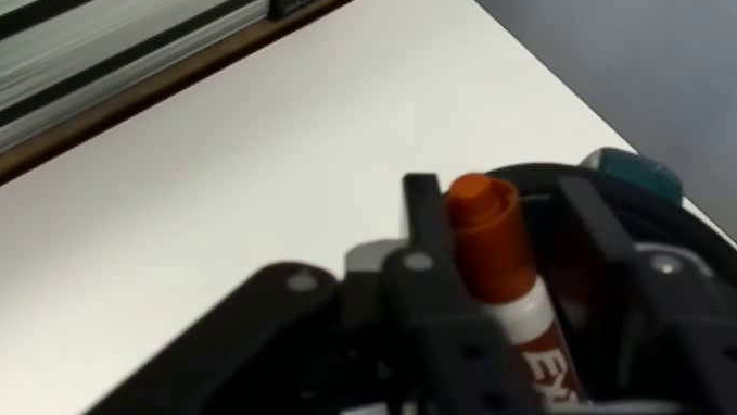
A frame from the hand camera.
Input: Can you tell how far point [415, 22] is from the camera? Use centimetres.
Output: 33
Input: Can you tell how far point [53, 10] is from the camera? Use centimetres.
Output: 25
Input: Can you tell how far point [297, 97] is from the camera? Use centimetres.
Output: 30
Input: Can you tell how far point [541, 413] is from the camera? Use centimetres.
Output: 9
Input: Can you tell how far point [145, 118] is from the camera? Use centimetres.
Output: 28
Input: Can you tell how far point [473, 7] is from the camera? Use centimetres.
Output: 34
